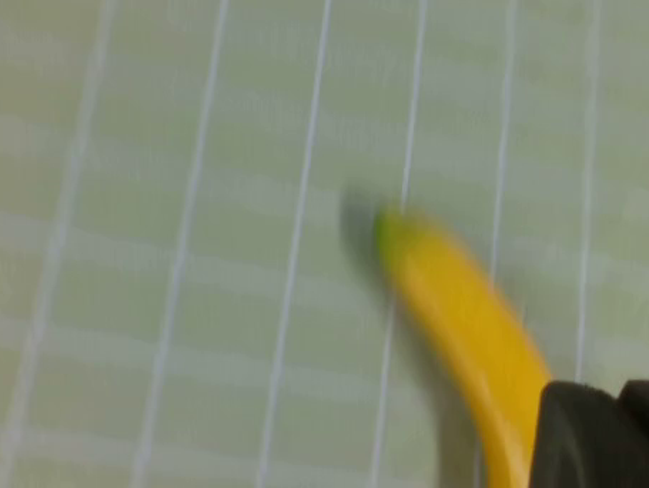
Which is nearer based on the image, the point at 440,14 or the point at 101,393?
the point at 101,393

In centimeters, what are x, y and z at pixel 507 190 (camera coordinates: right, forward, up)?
(9.0, 43.3, 2.6)

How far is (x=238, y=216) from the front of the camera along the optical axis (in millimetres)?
379

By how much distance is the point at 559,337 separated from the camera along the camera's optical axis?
0.42m

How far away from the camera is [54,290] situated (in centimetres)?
34.2

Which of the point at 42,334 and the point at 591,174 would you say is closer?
the point at 42,334

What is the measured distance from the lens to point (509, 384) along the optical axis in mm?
361

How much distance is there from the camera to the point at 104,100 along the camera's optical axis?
372 millimetres

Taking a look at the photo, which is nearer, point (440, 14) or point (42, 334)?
point (42, 334)

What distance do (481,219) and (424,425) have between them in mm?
105

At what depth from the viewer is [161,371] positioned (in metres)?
0.35

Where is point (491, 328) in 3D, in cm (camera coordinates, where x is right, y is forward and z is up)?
(7.0, 36.9, -3.6)

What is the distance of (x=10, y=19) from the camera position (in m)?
0.37

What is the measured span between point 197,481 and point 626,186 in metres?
0.27

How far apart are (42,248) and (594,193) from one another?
273 millimetres

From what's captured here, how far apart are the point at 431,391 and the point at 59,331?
0.17 meters

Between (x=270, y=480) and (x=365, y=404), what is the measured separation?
5.4 cm

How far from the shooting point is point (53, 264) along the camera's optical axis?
0.34m

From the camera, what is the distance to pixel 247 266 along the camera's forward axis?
37.4cm

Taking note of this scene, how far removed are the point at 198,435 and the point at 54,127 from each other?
0.14m

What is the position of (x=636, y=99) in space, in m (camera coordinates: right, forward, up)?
(0.166, 0.477, 0.077)
